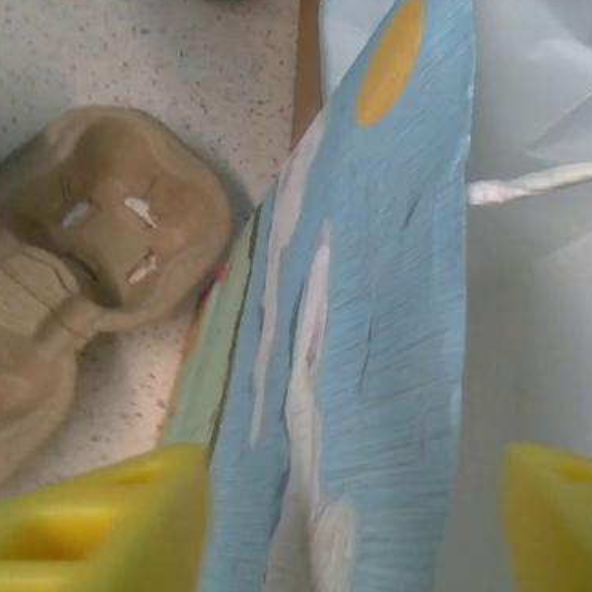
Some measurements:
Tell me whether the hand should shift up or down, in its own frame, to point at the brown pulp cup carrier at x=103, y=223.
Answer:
down
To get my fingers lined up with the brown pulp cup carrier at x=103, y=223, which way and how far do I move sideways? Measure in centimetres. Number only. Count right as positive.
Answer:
-13.4
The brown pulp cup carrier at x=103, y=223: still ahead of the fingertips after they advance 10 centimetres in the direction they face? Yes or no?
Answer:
Yes
